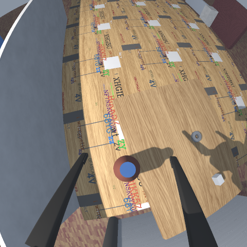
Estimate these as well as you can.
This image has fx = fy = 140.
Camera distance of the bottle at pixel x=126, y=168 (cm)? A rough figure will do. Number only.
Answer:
25
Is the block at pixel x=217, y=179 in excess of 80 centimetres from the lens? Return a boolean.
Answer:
false
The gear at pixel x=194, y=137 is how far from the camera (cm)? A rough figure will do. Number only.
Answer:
41
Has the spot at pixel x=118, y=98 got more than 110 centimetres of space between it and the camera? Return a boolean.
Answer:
false
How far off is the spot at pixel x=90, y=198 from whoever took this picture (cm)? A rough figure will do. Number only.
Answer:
37
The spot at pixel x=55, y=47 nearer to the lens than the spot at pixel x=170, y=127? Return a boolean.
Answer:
false
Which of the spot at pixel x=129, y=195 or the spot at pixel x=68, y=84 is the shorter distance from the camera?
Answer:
spot at pixel x=129, y=195
